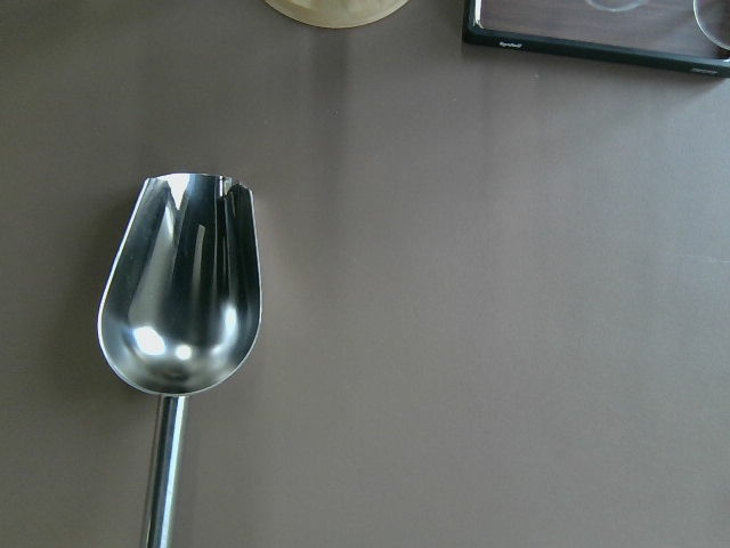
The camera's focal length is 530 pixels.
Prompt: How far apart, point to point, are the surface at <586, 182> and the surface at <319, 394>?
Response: Approx. 24.5 centimeters

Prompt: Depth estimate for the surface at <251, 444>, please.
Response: Approx. 36.2 centimeters

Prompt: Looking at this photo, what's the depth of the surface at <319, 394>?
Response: Approx. 36.6 centimeters

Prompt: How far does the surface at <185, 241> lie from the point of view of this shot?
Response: Approx. 34.9 centimeters

